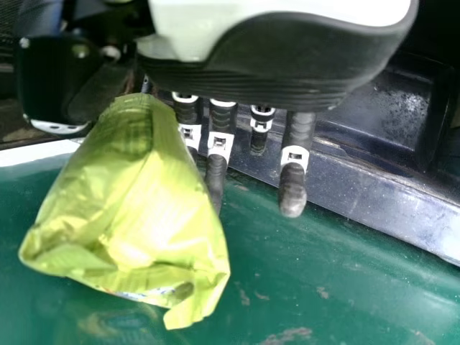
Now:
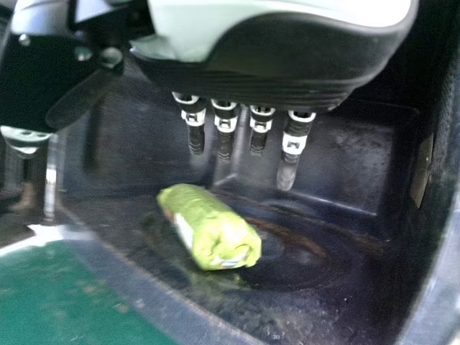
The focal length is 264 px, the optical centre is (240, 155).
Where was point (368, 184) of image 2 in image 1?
[408, 125]
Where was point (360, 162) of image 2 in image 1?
[403, 105]
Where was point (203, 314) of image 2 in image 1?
[354, 168]
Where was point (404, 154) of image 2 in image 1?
[440, 103]
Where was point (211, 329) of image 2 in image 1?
[361, 180]
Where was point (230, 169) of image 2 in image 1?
hidden
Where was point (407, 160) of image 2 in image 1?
[443, 107]
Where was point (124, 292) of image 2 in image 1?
[257, 170]
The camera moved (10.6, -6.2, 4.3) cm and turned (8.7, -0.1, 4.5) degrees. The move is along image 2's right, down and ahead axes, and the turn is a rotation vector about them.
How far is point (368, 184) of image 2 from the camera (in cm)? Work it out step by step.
Match in image 1: (408, 125)
Lens distortion: too large to triangulate
Depth by eye ≈ 38.4 cm
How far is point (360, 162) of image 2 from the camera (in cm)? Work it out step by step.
Match in image 1: (403, 105)
Lens distortion: too large to triangulate
Depth by eye ≈ 39.1 cm
